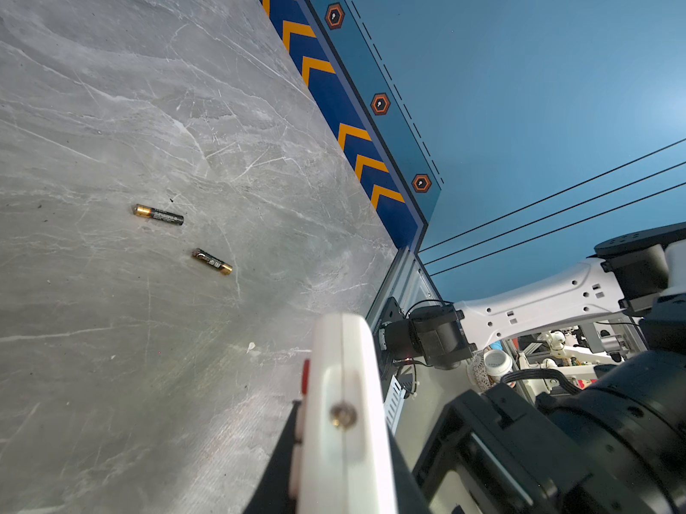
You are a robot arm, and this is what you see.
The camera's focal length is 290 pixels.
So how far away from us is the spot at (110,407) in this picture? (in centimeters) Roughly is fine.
Seen from the camera, the spot at (110,407) lies at a depth of 22 centimeters.
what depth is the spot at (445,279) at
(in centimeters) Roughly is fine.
Along the camera's viewing axis, the spot at (445,279) is 79 centimeters out.
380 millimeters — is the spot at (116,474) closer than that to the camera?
Yep.
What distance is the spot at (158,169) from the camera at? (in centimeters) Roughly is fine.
Along the camera's viewing axis, the spot at (158,169) is 30 centimeters out.
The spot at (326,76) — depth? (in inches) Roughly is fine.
The distance between the lens and the spot at (326,76) is 27 inches.
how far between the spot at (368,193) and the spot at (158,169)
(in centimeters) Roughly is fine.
The distance from the spot at (368,193) to the spot at (158,169) is 53 centimeters.
